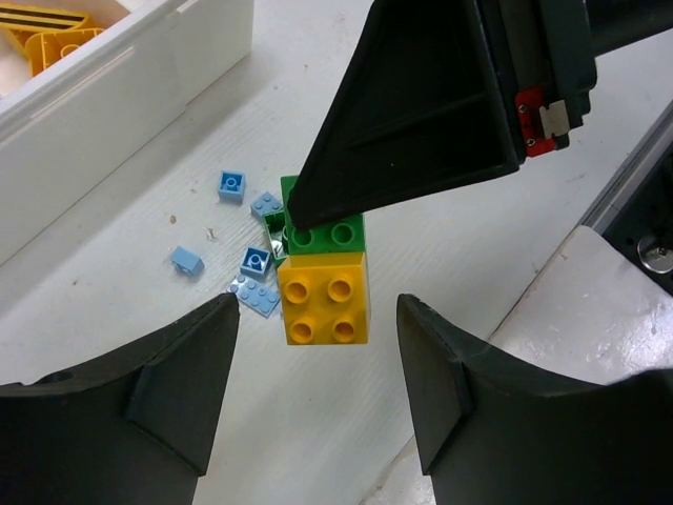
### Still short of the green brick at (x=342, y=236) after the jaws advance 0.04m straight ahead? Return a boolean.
False

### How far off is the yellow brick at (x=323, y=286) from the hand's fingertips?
About 0.6cm.

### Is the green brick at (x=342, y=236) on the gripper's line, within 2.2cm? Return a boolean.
True

